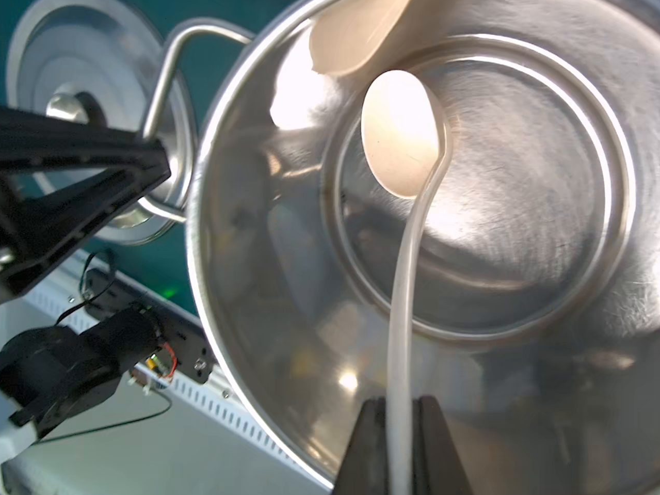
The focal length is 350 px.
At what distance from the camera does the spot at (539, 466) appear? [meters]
about 0.195 m
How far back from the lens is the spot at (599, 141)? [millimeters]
about 235 mm
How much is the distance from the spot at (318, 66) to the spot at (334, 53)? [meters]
about 0.012 m
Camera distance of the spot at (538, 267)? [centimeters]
about 28.0 cm
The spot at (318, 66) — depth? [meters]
about 0.196 m
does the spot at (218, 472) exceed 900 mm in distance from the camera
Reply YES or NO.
NO
